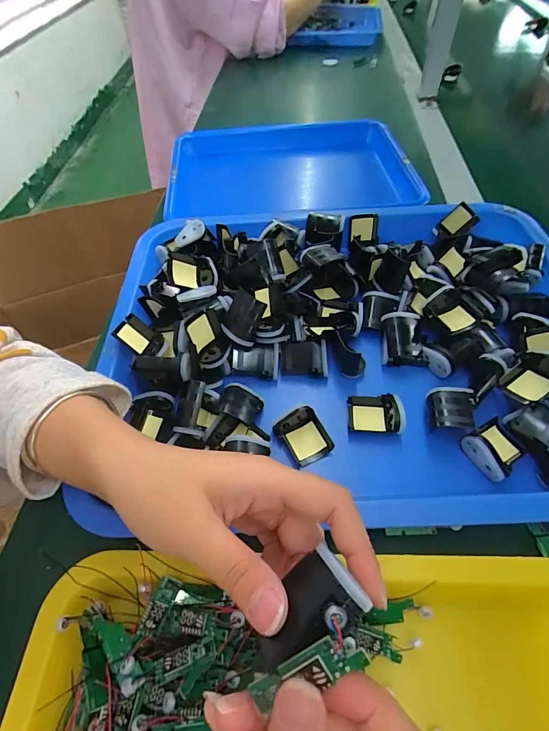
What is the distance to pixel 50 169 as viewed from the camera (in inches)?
80.37

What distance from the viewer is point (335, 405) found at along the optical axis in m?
0.31

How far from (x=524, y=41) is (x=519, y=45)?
4.4 centimetres

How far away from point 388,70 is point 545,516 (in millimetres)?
994

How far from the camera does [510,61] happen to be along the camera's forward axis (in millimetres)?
1483

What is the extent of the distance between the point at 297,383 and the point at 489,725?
9.59 inches

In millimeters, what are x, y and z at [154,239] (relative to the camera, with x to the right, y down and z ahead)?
(-133, -139, 395)

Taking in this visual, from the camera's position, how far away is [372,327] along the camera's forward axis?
344 millimetres

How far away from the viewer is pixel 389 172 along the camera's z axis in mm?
602

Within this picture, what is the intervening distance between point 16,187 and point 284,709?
2284 millimetres

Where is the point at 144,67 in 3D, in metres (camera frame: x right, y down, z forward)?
(-0.363, -0.836, 1.005)

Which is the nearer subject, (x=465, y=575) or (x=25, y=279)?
(x=465, y=575)

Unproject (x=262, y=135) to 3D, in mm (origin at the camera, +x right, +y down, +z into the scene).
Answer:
(-20, -373, 582)

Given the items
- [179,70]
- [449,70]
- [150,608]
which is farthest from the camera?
[179,70]

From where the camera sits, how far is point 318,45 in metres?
0.87

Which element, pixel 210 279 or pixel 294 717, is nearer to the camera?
pixel 294 717

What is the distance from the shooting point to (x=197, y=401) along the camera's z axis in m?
0.27

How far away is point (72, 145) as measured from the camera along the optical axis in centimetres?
218.3

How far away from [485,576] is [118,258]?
92.8cm

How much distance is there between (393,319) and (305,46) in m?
0.93

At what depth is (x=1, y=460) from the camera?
23.4 cm

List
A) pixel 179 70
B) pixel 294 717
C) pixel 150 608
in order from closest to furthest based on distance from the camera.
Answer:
pixel 294 717 → pixel 150 608 → pixel 179 70

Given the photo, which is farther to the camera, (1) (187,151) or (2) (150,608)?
(1) (187,151)
